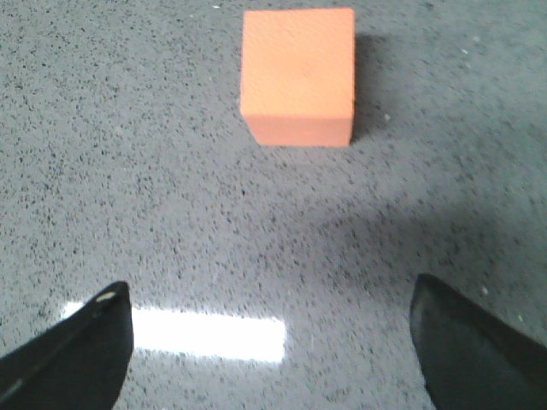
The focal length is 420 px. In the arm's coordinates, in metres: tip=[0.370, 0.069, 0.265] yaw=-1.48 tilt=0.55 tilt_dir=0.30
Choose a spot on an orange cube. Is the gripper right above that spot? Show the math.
Orange cube: at (299, 51)
Going straight down, the gripper lands at: (312, 287)
Gap right in the image ≈ 0.001 m
Gap up in the image ≈ 0.126 m
Image right, in the arm's axes = (cos(yaw), sin(yaw)) = (cos(-1.48), sin(-1.48)) = (0.091, -0.996)
Image up, in the arm's axes = (-sin(yaw), cos(yaw)) = (0.996, 0.091)
Move = gap right · image right + gap up · image up = 0.001 · (0.091, -0.996) + 0.126 · (0.996, 0.091) = (0.126, 0.010) m
Target = tip + move = (0.370, 0.069) + (0.126, 0.010) = (0.496, 0.079) m
Length of the move = √(0.126² + 0.010²) = 0.126 m
Lined up (within 0.02 m)? 0.126 ≥ 0.02, so no
